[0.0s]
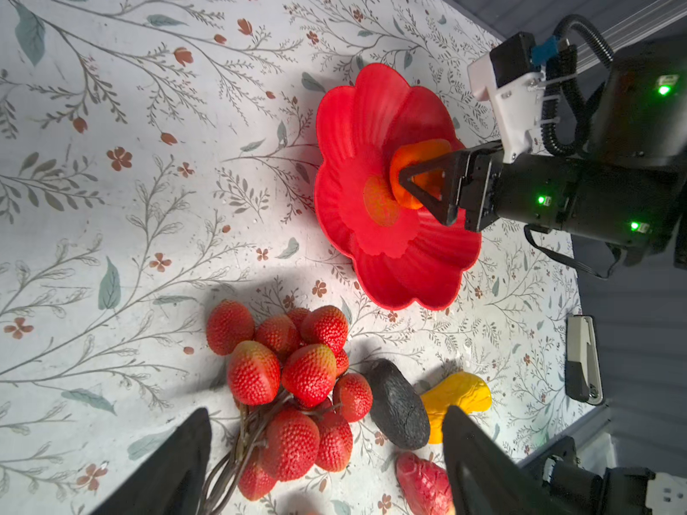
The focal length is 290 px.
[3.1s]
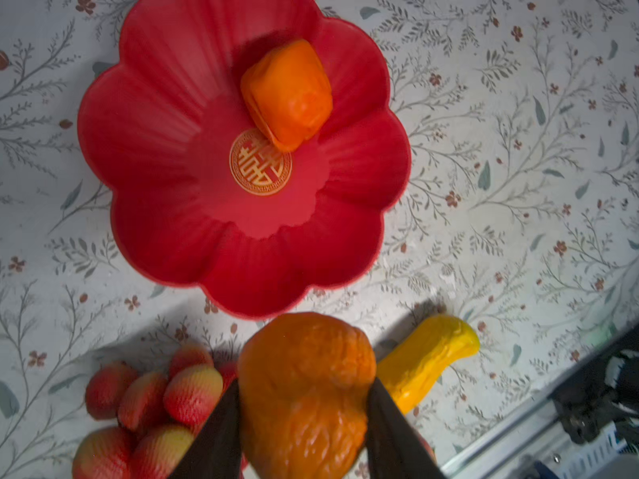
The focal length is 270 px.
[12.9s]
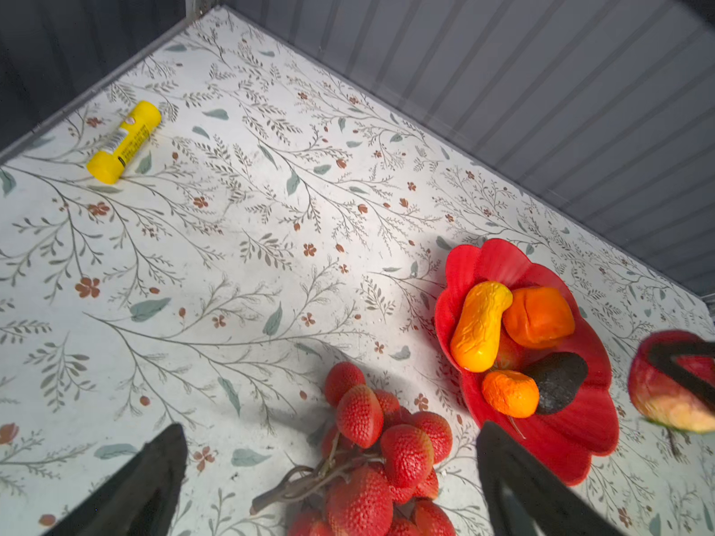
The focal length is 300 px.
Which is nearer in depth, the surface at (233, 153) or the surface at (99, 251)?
the surface at (99, 251)
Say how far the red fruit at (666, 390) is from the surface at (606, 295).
373 millimetres
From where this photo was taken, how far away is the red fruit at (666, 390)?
253 millimetres
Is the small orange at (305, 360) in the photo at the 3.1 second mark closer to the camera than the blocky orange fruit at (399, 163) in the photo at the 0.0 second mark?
yes
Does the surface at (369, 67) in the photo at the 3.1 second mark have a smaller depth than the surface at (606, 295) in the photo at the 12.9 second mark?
yes
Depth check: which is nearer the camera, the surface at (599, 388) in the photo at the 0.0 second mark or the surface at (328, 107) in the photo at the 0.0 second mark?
the surface at (328, 107) in the photo at the 0.0 second mark
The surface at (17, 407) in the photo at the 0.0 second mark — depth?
166 millimetres
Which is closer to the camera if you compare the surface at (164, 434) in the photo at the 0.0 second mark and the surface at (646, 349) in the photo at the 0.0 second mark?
the surface at (164, 434) in the photo at the 0.0 second mark
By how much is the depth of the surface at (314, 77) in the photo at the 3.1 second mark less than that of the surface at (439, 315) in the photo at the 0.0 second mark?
196 millimetres
